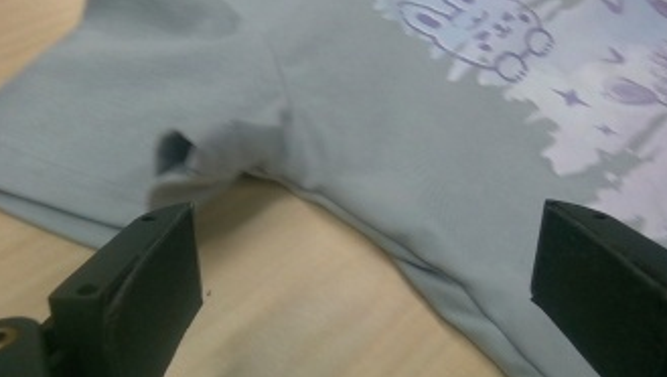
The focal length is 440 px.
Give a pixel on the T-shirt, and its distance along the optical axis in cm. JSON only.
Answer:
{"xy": [321, 108], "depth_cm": 18.9}

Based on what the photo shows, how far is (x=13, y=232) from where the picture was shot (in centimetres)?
14.7

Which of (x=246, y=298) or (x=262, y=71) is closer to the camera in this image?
(x=246, y=298)

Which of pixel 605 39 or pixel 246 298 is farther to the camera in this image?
pixel 605 39

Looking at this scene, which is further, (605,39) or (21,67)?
(605,39)

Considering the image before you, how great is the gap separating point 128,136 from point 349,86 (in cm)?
9.5

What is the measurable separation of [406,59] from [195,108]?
0.324 ft

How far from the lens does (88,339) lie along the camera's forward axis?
0.059 meters

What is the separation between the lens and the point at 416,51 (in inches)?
8.32

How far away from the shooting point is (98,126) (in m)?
0.174

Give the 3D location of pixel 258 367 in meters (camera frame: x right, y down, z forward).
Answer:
(-0.023, 0.054, 0.131)

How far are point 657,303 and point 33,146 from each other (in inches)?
7.63

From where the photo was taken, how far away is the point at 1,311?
0.434 feet

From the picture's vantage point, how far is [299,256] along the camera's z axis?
5.97 inches

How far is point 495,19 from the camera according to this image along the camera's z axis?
226 millimetres

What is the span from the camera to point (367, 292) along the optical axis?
14.7cm

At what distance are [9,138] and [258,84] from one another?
3.93 inches

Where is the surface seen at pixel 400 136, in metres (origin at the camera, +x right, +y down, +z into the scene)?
(0.027, -0.021, 0.180)
